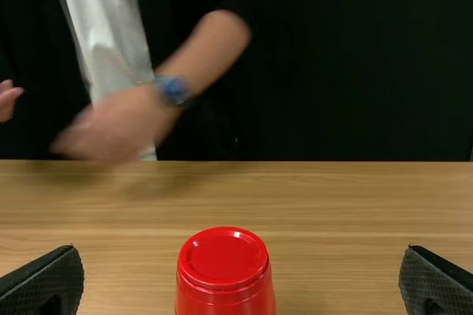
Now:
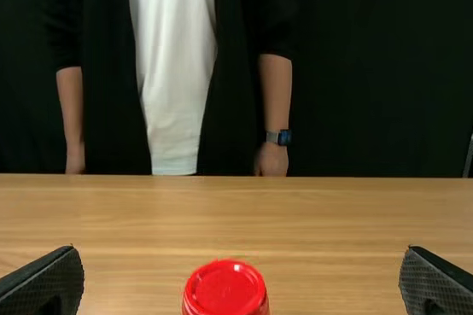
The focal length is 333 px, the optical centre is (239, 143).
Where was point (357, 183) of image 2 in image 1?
[360, 167]
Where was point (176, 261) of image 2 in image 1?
[171, 241]
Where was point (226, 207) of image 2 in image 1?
[225, 189]
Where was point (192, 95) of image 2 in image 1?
hidden
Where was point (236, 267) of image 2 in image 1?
[236, 234]
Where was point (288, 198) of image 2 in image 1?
[289, 181]
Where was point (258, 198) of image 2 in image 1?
[258, 181]
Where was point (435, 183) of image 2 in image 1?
[441, 168]
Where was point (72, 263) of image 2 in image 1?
on the gripper
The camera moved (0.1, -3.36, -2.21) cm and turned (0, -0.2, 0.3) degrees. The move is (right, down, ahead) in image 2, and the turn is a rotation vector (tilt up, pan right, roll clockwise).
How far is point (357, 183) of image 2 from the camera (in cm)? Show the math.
In image 1: (360, 167)
Lens distortion: small
Without the rotation = (360, 167) rotated by (0, 0.2, -0.3) degrees = (361, 166)
Disparity in y = 166 - 183 = -17 px
Pixels from centre = 166 - 143 = 23 px
Depth = (focal length · move down - pixels from centre · move ahead) / disparity = (333 · (-3.36) - 23 · (-2.21)) / (-17) = (-1118.88 - (-50.83)) / (-17) = -1068.05 / (-17) = 62.8 cm
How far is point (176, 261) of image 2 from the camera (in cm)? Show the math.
In image 1: (171, 241)
Lens distortion: small
Without the rotation = (171, 241) rotated by (0, 0.2, -0.3) degrees = (173, 241)
Disparity in y = 241 - 261 = -20 px
Pixels from centre = 241 - 143 = 98 px
Depth = (focal length · move down - pixels from centre · move ahead) / disparity = (333 · (-3.36) - 98 · (-2.21)) / (-20) = (-1118.88 - (-216.58)) / (-20) = -902.3 / (-20) = 45.1 cm
